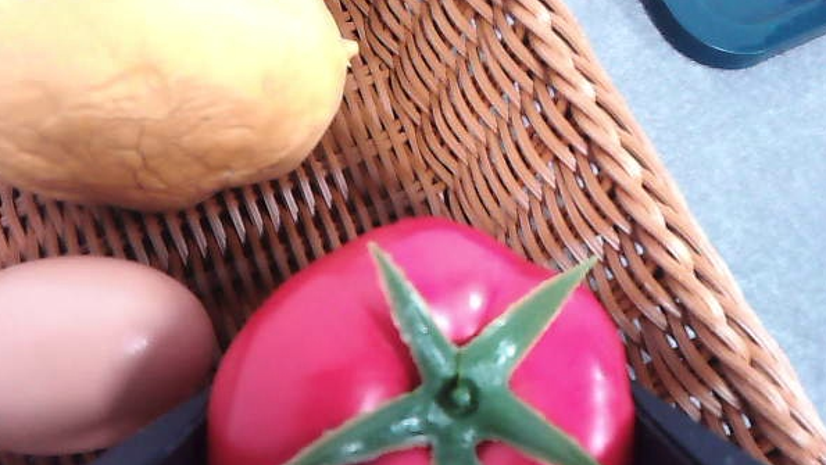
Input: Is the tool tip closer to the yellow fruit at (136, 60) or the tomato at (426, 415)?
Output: The tomato.
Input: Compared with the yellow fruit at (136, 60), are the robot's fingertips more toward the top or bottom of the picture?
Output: The robot's fingertips are closer to the bottom edge than the yellow fruit at (136, 60).
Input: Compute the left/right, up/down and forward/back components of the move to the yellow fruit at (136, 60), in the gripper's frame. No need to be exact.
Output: In the end effector's own frame, reaching the yellow fruit at (136, 60) takes a move of 6 centimetres left, 6 centimetres up and 3 centimetres forward.
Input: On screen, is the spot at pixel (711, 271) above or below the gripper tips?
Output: In the image, the spot at pixel (711, 271) is above the gripper tips.
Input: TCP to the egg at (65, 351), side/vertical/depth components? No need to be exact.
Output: 8 centimetres left, then 0 centimetres up, then 1 centimetre forward.
